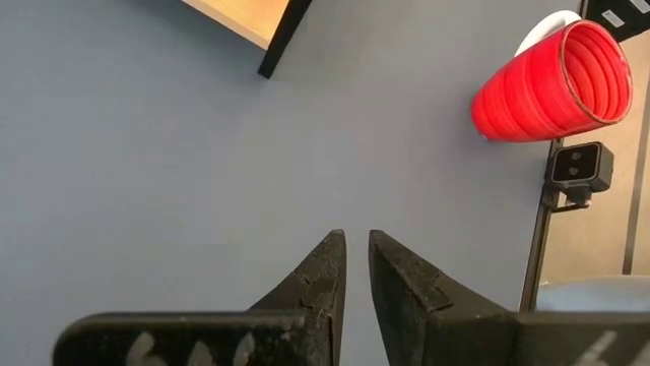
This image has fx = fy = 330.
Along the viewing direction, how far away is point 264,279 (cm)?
Estimated at 24.3cm.
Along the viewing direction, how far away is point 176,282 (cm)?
Estimated at 22.1cm.
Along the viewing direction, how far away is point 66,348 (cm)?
Estimated at 3.6cm.
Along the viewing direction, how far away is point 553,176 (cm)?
Estimated at 35.6cm.
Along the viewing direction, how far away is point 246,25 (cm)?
Estimated at 21.5cm.
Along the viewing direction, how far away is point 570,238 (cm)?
Estimated at 37.7cm.
